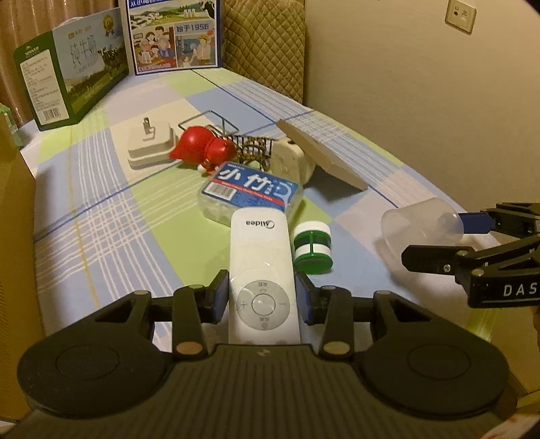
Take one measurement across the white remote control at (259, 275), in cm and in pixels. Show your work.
True size ≈ 3.7 cm
Opposite edges: (230, 276), (293, 275)
Size in the image = sqrt((293 - 230)^2 + (276 - 275)^2) = 63 px
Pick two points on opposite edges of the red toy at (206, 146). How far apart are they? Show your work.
True size ≈ 3.9 cm
Opposite edges: (197, 165), (213, 133)
Size in the image = sqrt((213 - 197)^2 + (165 - 133)^2) = 36 px
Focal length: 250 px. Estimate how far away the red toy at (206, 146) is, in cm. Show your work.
Depth = focal length * true size / size in the image = 250 * 3.9 / 36 = 27.1 cm
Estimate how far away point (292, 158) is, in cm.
23.3
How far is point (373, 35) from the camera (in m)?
0.60
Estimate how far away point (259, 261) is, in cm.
15.3
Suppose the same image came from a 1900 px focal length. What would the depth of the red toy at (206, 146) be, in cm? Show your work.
Depth = focal length * true size / size in the image = 1900 * 3.9 / 36 = 205.8 cm
